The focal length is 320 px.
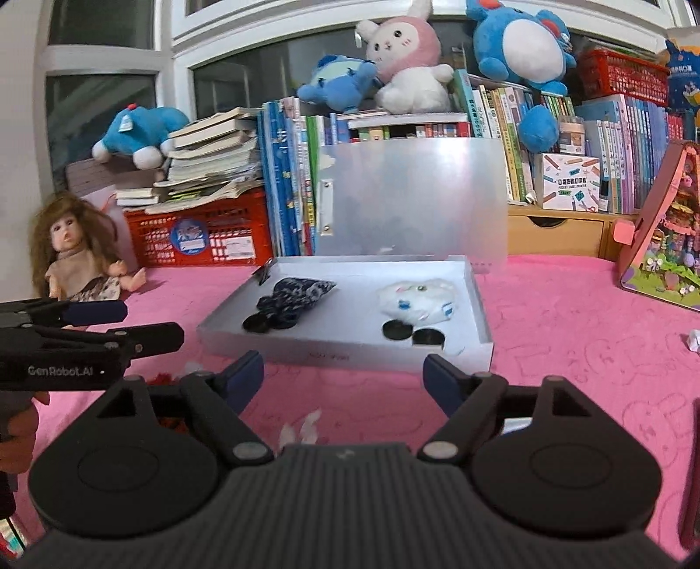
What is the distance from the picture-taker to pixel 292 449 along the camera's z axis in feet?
0.184

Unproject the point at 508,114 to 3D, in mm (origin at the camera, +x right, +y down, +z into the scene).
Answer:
(290, -292, 477)

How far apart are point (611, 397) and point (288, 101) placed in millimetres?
602

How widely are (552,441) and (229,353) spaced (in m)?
0.326

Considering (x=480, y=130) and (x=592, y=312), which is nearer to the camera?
(x=592, y=312)

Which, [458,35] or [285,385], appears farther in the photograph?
[458,35]

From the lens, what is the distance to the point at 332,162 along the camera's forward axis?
0.533 meters

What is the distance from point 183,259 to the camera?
2.103 ft

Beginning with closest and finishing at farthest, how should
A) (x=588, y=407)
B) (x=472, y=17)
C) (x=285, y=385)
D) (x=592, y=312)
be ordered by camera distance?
(x=588, y=407) → (x=285, y=385) → (x=592, y=312) → (x=472, y=17)

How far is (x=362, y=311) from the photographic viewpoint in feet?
1.287

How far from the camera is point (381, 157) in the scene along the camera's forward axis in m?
0.510

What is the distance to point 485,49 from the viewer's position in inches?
17.40

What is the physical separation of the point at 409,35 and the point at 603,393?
2.076 ft

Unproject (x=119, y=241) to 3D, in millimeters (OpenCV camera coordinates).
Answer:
(-517, -83, 612)

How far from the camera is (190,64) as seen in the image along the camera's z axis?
692 millimetres

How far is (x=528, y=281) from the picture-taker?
43.0 centimetres

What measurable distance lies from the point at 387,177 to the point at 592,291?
371 millimetres
